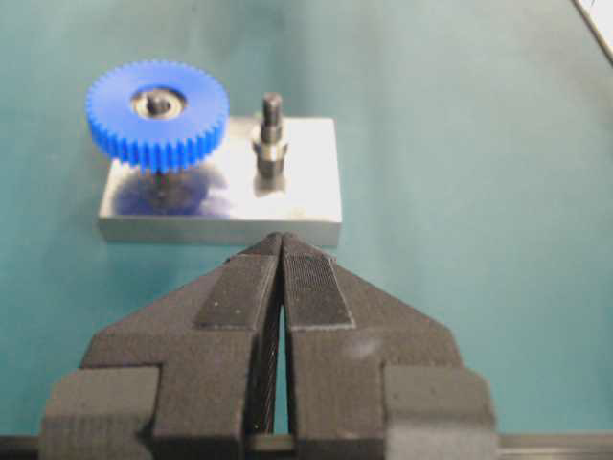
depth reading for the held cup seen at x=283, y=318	no held cup in this image
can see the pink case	nope
